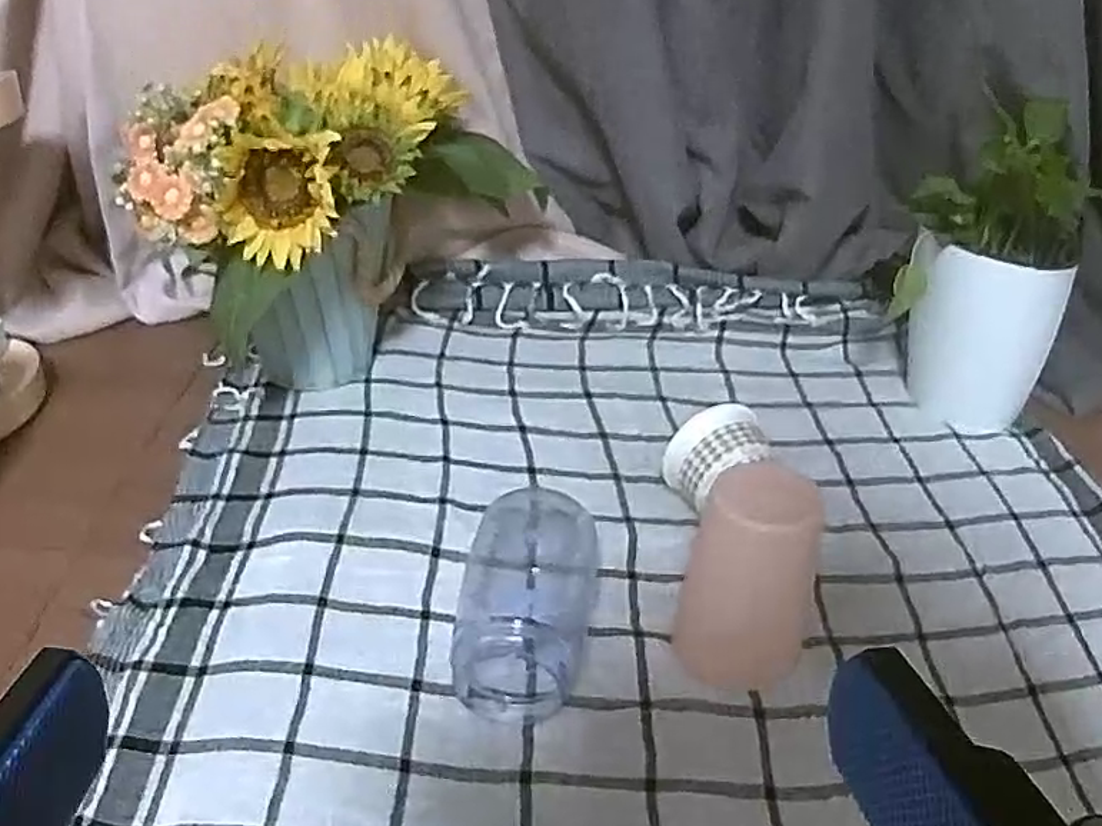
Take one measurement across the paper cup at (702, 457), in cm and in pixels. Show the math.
Real size ≈ 7.0 cm
Opposite edges: (667, 483), (755, 419)
Size in pixels = sqrt((755 - 667)^2 + (483 - 419)^2) = 109 px
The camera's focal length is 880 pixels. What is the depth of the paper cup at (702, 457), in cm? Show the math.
Distance from the camera = focal length * real size / size in pixels = 880 * 7.0 / 109 = 56.5 cm
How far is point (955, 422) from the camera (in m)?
0.656
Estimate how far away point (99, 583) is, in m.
0.524
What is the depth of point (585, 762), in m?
0.405
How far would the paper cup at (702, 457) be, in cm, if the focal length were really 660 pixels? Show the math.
Distance from the camera = focal length * real size / size in pixels = 660 * 7.0 / 109 = 42.4 cm
